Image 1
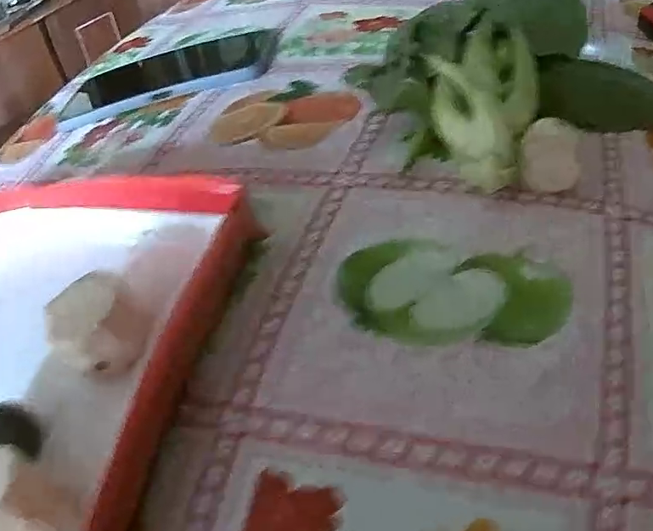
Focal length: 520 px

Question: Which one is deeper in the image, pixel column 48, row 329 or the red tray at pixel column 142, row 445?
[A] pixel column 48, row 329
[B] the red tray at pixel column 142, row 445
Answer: [A] pixel column 48, row 329

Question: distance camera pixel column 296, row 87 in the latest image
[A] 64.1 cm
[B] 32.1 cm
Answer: [B] 32.1 cm

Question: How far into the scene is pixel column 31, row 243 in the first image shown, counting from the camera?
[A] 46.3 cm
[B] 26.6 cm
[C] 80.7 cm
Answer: [B] 26.6 cm

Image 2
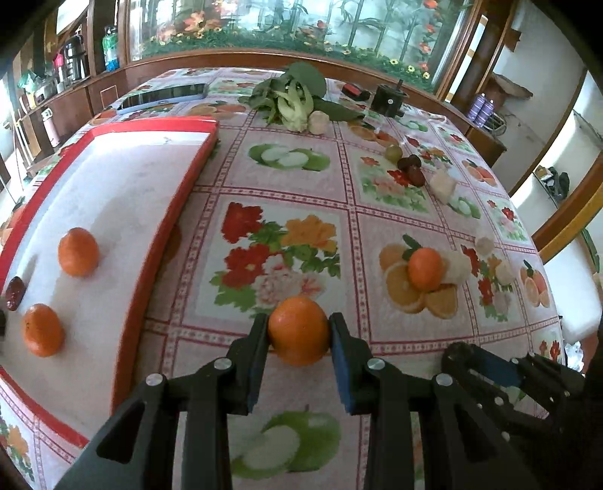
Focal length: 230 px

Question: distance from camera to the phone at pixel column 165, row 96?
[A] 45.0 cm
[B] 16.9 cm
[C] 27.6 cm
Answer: [C] 27.6 cm

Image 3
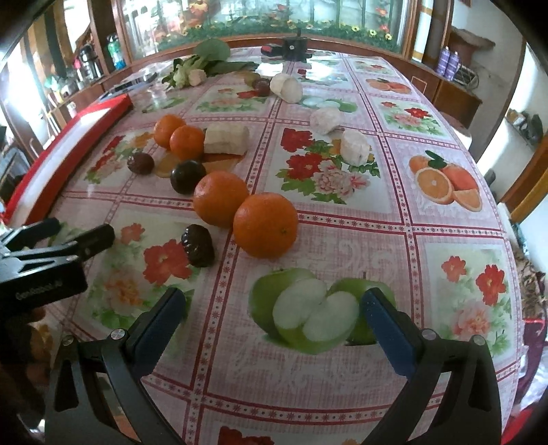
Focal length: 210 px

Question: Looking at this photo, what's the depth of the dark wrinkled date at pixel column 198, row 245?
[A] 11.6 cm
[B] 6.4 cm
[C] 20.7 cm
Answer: [A] 11.6 cm

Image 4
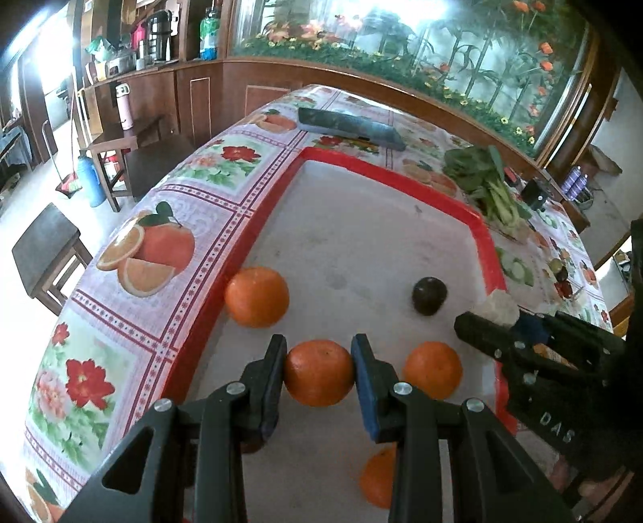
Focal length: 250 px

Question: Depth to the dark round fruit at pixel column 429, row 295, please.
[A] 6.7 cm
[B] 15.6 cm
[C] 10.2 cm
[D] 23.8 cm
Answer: [B] 15.6 cm

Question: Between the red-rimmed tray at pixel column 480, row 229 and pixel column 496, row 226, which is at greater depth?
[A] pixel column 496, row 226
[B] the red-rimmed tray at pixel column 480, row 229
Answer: [A] pixel column 496, row 226

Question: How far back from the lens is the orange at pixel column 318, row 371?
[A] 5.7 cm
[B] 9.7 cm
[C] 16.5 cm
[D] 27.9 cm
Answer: [B] 9.7 cm

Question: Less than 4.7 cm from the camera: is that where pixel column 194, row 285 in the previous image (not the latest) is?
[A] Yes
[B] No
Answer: [B] No

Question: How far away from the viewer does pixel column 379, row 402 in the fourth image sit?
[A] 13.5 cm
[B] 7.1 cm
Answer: [B] 7.1 cm

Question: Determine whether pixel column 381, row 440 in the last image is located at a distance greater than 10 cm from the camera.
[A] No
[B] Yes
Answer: [A] No

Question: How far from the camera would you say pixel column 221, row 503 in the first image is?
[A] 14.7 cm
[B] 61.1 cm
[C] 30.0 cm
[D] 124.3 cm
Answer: [A] 14.7 cm

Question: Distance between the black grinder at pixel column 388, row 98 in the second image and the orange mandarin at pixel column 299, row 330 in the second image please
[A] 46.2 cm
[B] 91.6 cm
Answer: [A] 46.2 cm

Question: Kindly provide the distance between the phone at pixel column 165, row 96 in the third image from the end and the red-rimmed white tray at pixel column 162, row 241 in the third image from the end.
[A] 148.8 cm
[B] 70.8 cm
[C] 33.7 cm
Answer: [C] 33.7 cm

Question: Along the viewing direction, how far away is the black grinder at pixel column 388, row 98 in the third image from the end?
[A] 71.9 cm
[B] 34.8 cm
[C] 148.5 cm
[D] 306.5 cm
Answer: [B] 34.8 cm

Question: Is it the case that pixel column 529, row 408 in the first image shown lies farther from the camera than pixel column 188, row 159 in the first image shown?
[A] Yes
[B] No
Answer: [B] No

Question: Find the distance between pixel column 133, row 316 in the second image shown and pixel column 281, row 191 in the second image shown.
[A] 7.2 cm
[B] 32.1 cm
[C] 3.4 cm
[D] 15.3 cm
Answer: [D] 15.3 cm

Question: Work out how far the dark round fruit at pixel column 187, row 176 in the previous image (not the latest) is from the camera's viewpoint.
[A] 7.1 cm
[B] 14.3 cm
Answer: [B] 14.3 cm

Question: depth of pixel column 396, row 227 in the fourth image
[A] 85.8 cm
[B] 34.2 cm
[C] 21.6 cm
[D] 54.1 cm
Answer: [C] 21.6 cm

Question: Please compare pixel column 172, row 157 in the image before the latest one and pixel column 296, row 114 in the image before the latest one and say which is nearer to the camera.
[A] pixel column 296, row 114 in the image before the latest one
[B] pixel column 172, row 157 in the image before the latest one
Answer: [B] pixel column 172, row 157 in the image before the latest one

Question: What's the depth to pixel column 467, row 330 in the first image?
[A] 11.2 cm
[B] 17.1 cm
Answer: [B] 17.1 cm

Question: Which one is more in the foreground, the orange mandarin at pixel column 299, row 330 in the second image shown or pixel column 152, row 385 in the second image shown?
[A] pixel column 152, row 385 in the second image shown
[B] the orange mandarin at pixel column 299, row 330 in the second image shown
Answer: [A] pixel column 152, row 385 in the second image shown

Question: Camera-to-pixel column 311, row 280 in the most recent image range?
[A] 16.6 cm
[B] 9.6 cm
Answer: [A] 16.6 cm

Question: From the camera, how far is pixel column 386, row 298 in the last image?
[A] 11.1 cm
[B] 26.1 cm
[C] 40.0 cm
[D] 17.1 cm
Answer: [D] 17.1 cm

